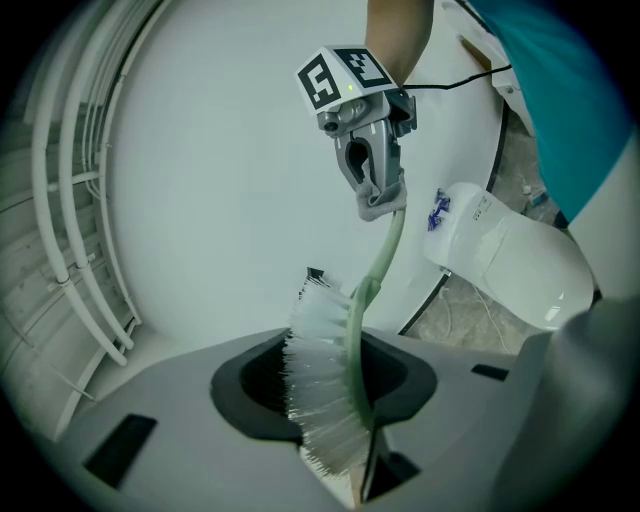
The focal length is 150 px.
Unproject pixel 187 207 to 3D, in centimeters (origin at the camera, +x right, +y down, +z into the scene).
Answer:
(-65.5, -24.3, 59.4)

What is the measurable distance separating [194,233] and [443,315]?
1.768m

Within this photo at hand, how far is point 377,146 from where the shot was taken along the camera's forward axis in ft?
0.467

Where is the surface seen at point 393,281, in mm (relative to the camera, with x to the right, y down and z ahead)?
(496, 170, 930)

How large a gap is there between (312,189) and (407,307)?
3.706 feet

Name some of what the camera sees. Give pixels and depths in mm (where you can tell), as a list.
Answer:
- cloth (384, 205): 164 mm
- toilet brush (325, 385)

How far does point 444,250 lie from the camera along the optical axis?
526mm

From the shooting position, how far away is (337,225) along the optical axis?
28.57 inches

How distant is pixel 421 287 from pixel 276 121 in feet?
4.416

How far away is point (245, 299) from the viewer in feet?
2.882

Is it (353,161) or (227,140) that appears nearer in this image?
(353,161)

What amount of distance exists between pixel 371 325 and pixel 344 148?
4.111ft

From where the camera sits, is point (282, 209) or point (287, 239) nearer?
point (282, 209)

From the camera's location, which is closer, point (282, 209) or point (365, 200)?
point (365, 200)

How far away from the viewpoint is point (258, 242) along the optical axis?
0.724 meters

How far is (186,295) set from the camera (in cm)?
82.7

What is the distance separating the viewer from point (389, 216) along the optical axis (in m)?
0.727

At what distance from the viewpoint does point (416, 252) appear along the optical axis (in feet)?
2.783
